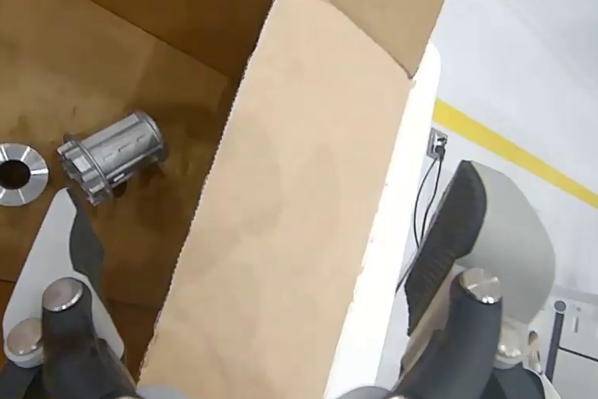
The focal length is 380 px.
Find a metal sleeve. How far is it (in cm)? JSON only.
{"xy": [113, 156], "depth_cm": 26.9}
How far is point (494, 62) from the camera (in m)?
1.69
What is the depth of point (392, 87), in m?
0.24
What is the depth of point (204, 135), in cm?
34.8
